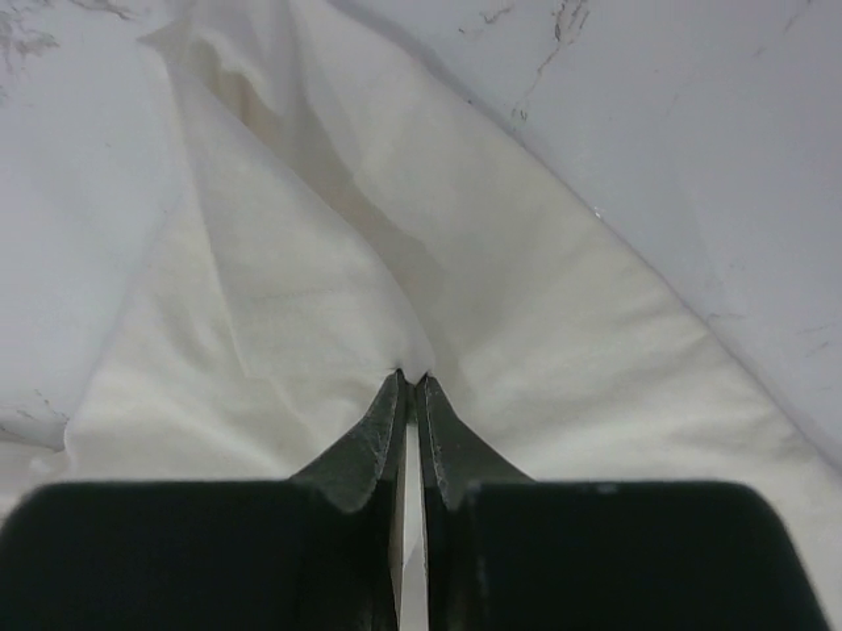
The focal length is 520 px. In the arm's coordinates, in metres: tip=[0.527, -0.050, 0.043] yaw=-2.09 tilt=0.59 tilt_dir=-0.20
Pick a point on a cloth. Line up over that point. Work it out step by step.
Cloth: pixel (361, 230)
Where the gripper would land: (428, 354)
Error right in the image ≈ -0.021 m
Error up in the image ≈ 0.042 m
Image right, in the arm's axes = (cos(yaw), sin(yaw)) = (cos(-2.09), sin(-2.09)) = (-0.496, -0.868)
Image up, in the arm's axes = (-sin(yaw), cos(yaw)) = (0.868, -0.496)
Move = error right · image right + error up · image up = -0.021 · (-0.496, -0.868) + 0.042 · (0.868, -0.496) = (0.047, -0.003) m
New position = tip + move = (0.527, -0.050) + (0.047, -0.003) = (0.574, -0.053) m
Length of the move = √(0.047² + (-0.003)²) = 0.047 m
Lined up before moving (within 0.02 m)? 0.047 ≥ 0.02, so no
